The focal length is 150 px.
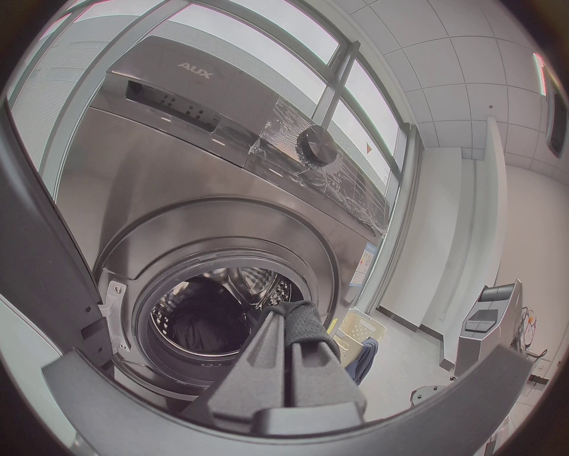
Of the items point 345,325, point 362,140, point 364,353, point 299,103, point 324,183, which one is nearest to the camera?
point 324,183

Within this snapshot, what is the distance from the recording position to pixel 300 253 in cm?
25.0

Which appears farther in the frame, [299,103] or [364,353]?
[299,103]

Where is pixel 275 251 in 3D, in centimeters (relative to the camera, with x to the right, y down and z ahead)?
(-1.3, 3.6, 22.3)

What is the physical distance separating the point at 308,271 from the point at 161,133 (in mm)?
287

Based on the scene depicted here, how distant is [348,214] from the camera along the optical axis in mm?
271

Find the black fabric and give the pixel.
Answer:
(303, 320)

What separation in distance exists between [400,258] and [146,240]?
2661 millimetres

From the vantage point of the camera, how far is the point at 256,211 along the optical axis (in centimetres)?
19.5

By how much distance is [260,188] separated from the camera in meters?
0.185

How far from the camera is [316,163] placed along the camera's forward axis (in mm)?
206

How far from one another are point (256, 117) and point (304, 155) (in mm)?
79

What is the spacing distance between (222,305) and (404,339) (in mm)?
2013

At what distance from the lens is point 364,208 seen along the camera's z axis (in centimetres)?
28.5

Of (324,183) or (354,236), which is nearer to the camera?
(324,183)

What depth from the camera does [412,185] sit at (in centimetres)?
175.6

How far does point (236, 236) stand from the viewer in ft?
0.633

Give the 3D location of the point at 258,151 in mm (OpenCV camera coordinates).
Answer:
(-31, -88, 168)
